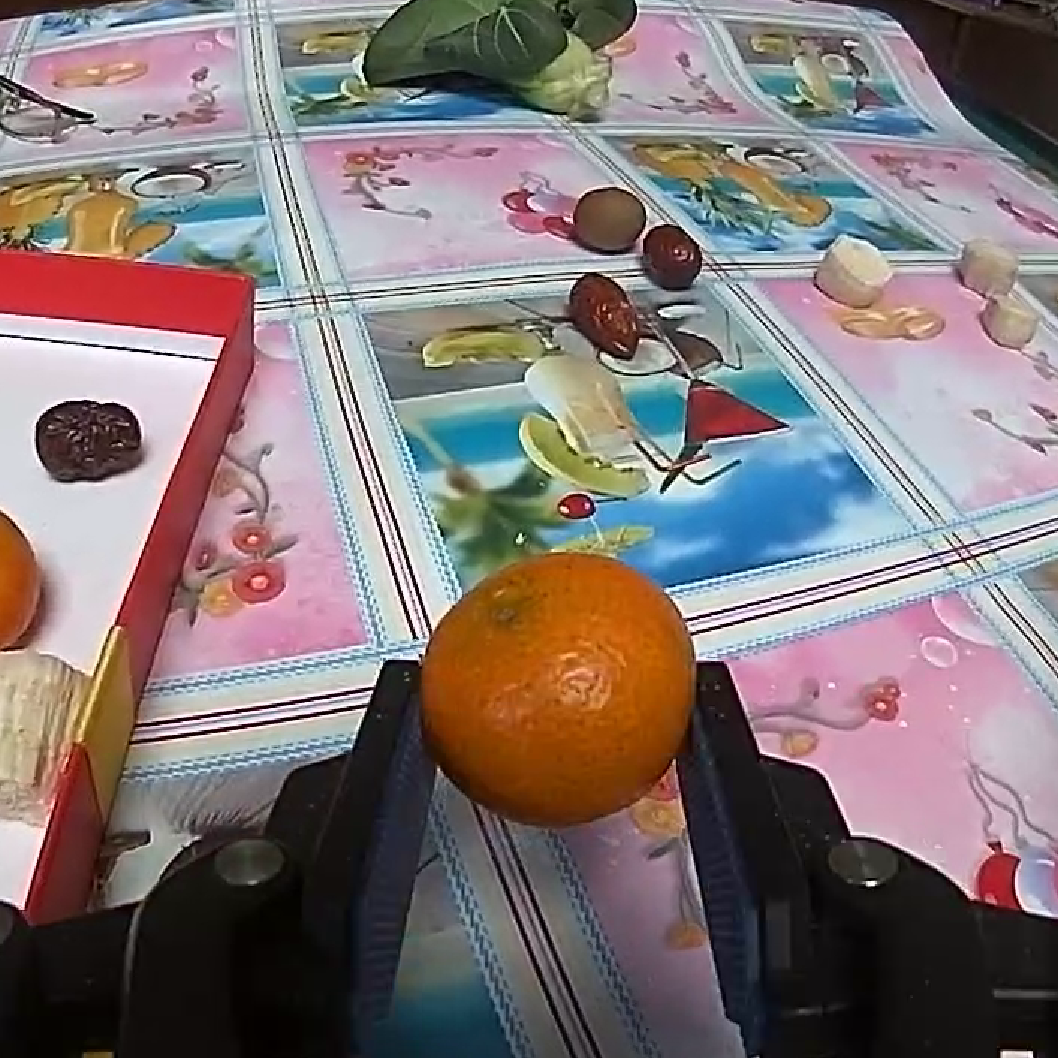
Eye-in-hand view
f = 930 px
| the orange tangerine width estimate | 3.2 centimeters |
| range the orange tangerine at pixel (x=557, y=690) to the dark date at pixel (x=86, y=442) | 14.1 centimeters |
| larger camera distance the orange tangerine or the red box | The red box |
